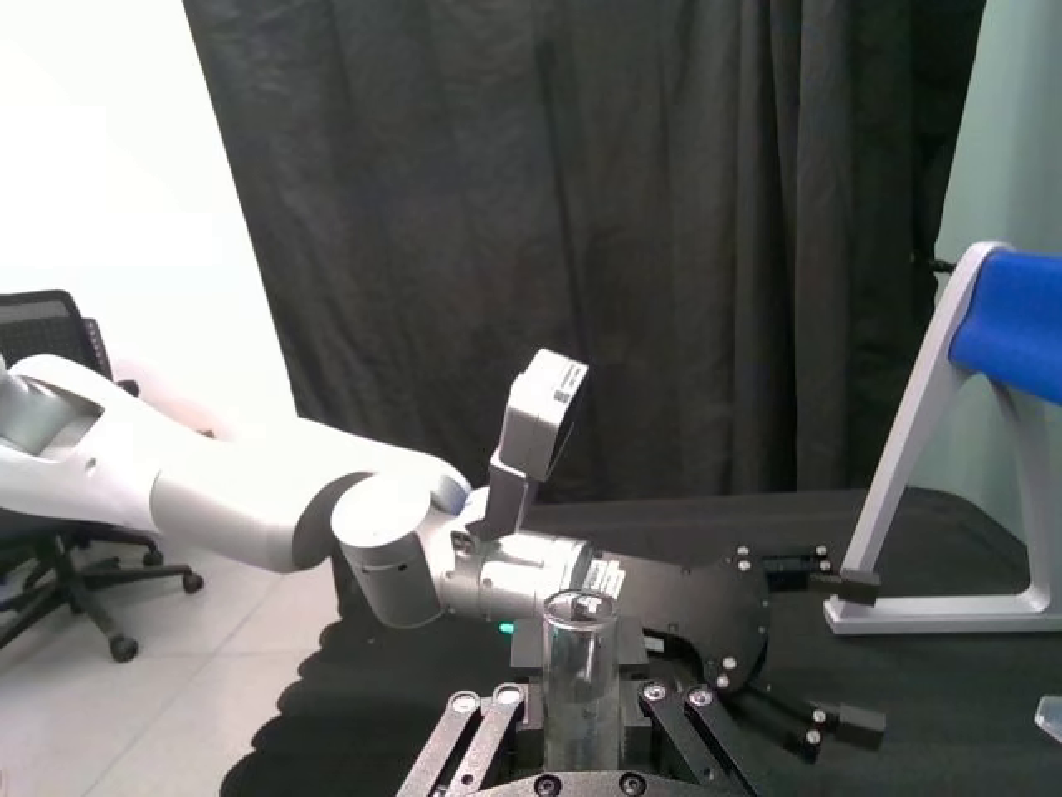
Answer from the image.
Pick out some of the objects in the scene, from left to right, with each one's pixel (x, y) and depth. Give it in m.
black office chair: [47, 321], 1.959 m
clear plastic object: [581, 663], 0.128 m
black curtain: [725, 210], 0.981 m

